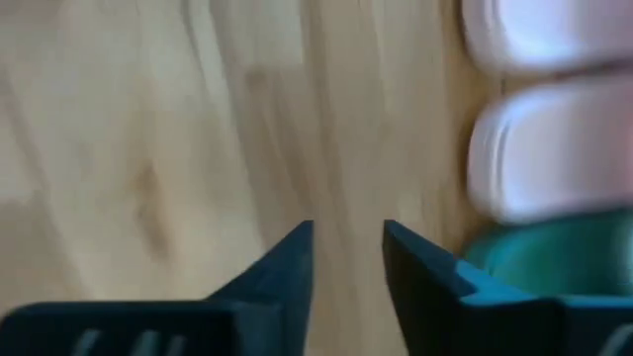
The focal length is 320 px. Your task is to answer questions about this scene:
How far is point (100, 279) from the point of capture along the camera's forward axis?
0.157 m

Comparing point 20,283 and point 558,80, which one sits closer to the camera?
point 20,283

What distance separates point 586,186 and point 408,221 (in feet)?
0.418

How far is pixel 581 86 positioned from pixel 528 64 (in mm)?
38

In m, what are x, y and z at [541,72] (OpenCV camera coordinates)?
(0.153, -0.074, 0.221)

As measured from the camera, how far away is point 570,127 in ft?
0.698

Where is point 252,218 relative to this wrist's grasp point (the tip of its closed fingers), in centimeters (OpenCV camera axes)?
(-4.9, 0.3, 6.6)

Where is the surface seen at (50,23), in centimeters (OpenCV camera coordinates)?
(-11.7, -6.7, 13.6)

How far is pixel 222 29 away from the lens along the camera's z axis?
156 millimetres

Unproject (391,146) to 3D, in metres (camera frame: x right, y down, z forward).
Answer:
(0.042, -0.019, 0.195)

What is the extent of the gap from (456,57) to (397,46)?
0.042 m

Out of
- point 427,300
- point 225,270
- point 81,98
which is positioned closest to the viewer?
point 427,300

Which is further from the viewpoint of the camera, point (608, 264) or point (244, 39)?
point (608, 264)

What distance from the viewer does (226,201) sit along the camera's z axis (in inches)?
6.68

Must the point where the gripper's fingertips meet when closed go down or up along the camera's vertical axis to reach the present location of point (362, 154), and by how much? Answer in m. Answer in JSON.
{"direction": "up", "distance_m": 0.033}

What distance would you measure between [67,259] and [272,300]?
0.148 meters

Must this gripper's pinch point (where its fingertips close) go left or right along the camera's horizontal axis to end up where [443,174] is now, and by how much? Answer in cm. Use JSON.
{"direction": "right", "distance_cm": 6.9}

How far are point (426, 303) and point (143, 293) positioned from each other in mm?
152

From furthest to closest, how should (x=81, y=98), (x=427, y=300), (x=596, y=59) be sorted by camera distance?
(x=596, y=59) > (x=81, y=98) > (x=427, y=300)

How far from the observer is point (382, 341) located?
8.49 inches

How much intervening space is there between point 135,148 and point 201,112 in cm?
3.6

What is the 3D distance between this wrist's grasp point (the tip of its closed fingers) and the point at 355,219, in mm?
87

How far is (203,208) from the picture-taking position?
16.7cm

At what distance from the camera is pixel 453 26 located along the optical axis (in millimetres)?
195

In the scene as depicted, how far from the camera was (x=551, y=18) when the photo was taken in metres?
0.191

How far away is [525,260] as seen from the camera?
230 mm

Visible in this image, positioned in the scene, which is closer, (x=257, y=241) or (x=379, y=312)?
(x=257, y=241)
